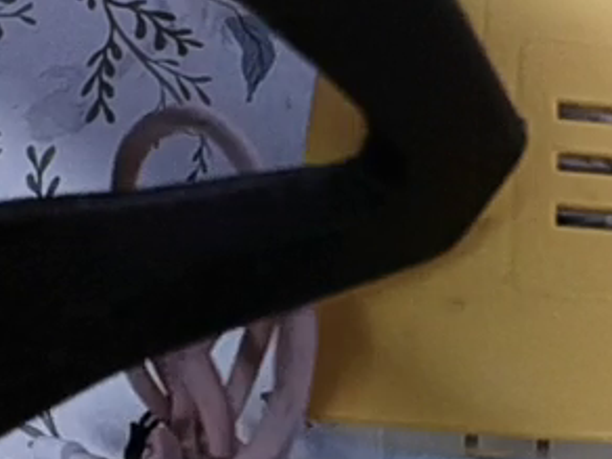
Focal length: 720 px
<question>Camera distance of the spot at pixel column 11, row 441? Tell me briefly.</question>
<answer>Estimated at 15.2 centimetres.</answer>
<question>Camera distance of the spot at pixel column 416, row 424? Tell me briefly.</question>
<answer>Estimated at 6.6 centimetres.</answer>
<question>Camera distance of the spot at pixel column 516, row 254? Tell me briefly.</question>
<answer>Estimated at 6.9 centimetres.</answer>
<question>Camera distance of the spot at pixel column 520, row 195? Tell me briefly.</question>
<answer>Estimated at 7.1 centimetres.</answer>
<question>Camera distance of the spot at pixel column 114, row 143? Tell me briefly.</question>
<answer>Estimated at 17.6 centimetres.</answer>
